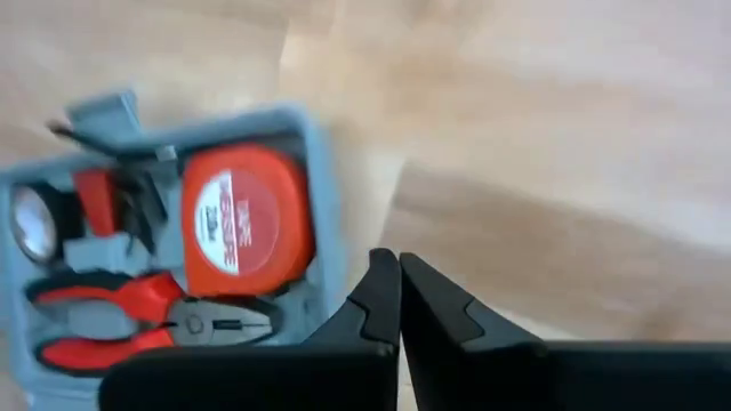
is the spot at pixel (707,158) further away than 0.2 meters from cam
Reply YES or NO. NO
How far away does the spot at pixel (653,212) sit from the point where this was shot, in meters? 0.119 meters
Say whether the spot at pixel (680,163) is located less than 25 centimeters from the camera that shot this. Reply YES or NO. YES
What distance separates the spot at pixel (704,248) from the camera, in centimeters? 11.5 centimeters
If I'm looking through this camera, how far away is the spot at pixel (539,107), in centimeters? 12.8 centimeters
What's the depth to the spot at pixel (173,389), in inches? 1.3 inches
